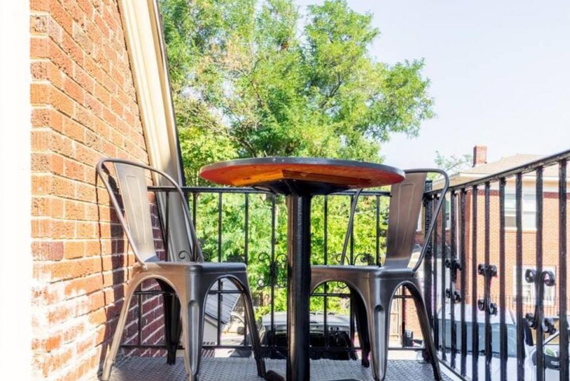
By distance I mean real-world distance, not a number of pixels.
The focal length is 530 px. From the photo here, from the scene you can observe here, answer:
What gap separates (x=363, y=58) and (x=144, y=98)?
1536cm

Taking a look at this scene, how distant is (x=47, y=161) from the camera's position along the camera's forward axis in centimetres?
173

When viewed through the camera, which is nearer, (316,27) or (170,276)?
(170,276)

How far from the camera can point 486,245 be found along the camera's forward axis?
2054 mm

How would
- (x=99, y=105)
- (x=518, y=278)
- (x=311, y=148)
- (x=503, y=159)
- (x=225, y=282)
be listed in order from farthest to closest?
1. (x=503, y=159)
2. (x=311, y=148)
3. (x=225, y=282)
4. (x=99, y=105)
5. (x=518, y=278)

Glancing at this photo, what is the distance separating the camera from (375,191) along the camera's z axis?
3018 mm

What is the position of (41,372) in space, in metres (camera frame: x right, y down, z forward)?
(-0.77, 0.57, 1.67)

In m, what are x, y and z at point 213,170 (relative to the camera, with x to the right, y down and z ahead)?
(-0.26, -0.07, 1.90)

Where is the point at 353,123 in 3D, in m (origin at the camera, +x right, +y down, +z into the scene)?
(2.25, -2.21, 17.32)

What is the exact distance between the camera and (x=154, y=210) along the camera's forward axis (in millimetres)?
3553

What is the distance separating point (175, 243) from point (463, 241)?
2446mm

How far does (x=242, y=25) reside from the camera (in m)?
17.6

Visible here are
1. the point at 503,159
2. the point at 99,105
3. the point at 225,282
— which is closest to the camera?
the point at 99,105

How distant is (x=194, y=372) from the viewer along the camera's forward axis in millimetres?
1900

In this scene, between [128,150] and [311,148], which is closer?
[128,150]

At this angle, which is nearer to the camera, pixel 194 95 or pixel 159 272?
pixel 159 272

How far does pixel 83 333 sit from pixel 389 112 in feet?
56.0

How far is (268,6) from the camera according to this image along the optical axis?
18.5 metres

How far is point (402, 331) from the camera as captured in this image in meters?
3.03

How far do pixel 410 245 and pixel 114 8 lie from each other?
6.26 feet

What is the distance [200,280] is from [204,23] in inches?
649

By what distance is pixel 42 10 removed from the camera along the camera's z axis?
5.70 feet

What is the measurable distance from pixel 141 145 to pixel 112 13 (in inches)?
35.8
